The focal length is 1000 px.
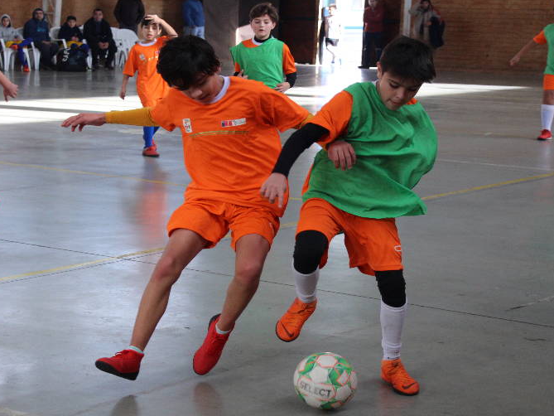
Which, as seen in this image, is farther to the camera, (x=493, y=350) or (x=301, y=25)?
(x=301, y=25)

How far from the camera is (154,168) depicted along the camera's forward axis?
34.8 ft

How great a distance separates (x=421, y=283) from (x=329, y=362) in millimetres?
2111

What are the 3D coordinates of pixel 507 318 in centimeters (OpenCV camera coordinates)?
(119, 57, 518)

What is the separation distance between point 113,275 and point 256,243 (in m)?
1.95

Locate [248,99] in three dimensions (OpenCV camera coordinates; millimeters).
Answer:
(-126, -469, 4329)

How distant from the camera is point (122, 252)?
651 cm

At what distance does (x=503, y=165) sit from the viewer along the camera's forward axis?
1138 centimetres

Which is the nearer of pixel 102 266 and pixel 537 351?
pixel 537 351

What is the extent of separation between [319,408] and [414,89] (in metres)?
1.35

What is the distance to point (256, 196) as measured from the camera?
14.1ft

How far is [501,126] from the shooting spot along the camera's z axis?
16.0 metres

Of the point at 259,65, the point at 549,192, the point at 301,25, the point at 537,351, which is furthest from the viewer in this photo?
the point at 301,25

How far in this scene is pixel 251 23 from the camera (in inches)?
443

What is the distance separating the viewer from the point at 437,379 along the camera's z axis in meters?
4.22

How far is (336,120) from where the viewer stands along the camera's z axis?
4146mm

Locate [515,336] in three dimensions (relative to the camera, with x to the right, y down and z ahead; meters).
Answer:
(1.15, 0.62, 4.85)

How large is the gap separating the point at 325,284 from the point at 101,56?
946 inches

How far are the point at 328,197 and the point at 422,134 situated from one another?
0.50 m

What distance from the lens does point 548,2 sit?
106 feet

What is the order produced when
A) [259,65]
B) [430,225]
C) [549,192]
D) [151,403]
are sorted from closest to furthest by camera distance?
[151,403]
[430,225]
[549,192]
[259,65]

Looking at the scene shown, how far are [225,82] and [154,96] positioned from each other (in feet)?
24.9

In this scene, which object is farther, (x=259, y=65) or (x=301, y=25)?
(x=301, y=25)
